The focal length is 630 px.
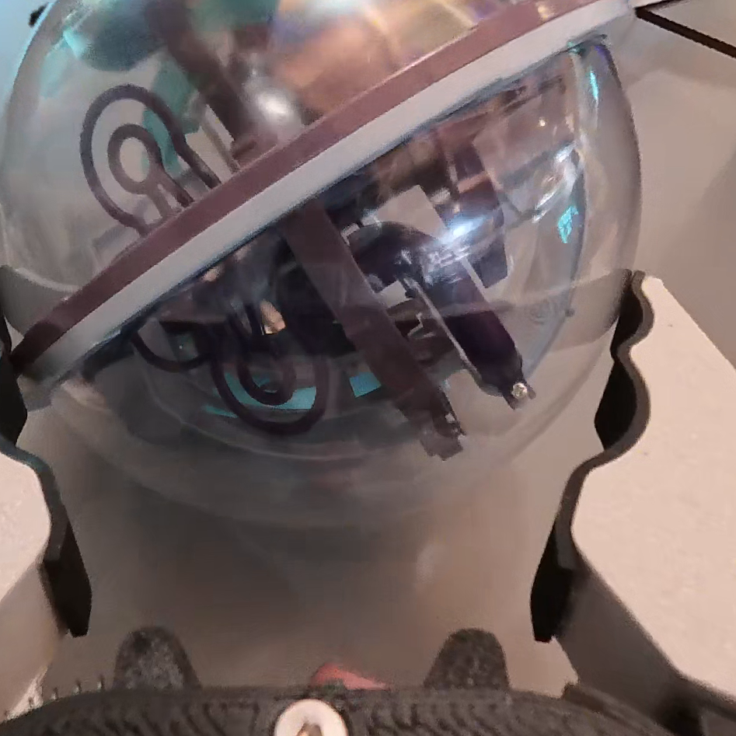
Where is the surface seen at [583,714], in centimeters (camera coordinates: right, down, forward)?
(1.7, 2.8, 5.7)

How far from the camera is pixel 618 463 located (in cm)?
8.4

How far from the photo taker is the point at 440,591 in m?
0.197

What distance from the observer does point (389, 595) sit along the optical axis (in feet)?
0.636

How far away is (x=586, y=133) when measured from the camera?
4.31 inches

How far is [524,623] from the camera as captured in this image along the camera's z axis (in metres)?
0.197

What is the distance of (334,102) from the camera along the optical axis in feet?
0.284

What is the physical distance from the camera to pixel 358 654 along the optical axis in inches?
7.19

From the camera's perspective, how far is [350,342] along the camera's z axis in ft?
0.325

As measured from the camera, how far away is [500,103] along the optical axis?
9.8 cm

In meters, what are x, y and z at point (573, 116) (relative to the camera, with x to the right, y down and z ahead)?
(0.035, -0.044, 0.107)
